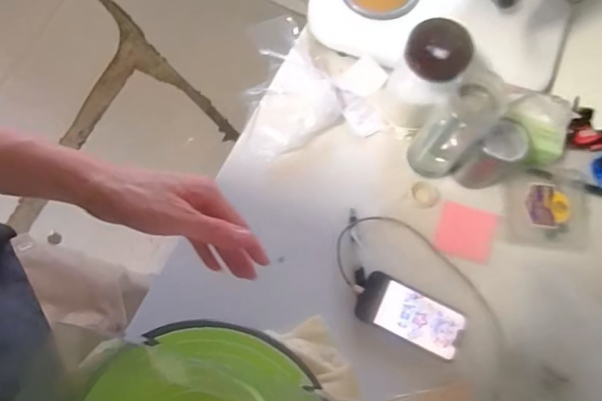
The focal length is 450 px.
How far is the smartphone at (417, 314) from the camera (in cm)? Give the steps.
Opposite edges: (354, 274), (465, 327)
True size parallel to the image plane ≈ 16.8 cm
Apparent size = √((465 - 354)² + (327 - 274)²) = 123 px
Depth = focal length × true size / apparent size = 450 × 16.8 / 123 = 61.5 cm
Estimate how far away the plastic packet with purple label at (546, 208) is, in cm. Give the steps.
Opposite edges: (503, 212), (588, 212)
True size parallel to the image plane ≈ 12.2 cm
Apparent size = 588 - 503 = 85 px
Depth = focal length × true size / apparent size = 450 × 12.2 / 85 = 64.6 cm
